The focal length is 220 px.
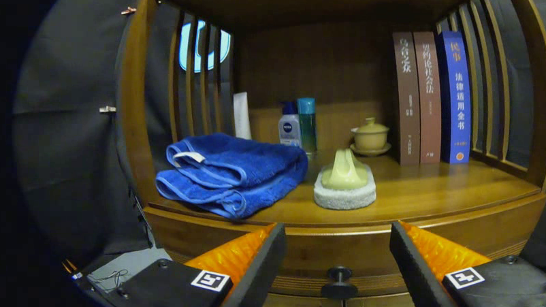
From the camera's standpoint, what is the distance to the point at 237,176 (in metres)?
0.256

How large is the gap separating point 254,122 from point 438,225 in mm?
491

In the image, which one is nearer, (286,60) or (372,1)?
(372,1)

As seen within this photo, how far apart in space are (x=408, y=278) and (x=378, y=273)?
0.122m

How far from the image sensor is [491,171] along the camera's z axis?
207 millimetres

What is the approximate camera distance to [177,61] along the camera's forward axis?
33.0 centimetres

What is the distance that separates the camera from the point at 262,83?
0.539 m

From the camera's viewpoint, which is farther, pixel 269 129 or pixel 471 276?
pixel 269 129

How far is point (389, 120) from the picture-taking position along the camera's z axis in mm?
456

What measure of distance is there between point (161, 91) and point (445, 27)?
115.4cm

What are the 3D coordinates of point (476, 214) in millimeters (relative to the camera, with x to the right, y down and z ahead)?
(190, 77, 141)

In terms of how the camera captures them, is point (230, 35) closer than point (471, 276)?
No

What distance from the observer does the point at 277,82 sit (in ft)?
1.724

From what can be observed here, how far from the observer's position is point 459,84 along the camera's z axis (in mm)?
245

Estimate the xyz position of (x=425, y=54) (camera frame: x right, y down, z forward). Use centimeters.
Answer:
(23.9, -18.9, 26.8)

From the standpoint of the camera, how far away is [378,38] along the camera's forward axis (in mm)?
418

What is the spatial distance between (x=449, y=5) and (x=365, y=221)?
19.19 inches

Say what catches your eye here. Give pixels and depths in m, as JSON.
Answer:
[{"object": "folded blue towel", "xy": [230, 173], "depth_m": 0.264}, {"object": "white tube", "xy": [242, 115], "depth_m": 0.483}, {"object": "white sponge", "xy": [344, 180], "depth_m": 0.228}, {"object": "lidded yellow teacup", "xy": [370, 136], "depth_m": 0.392}]
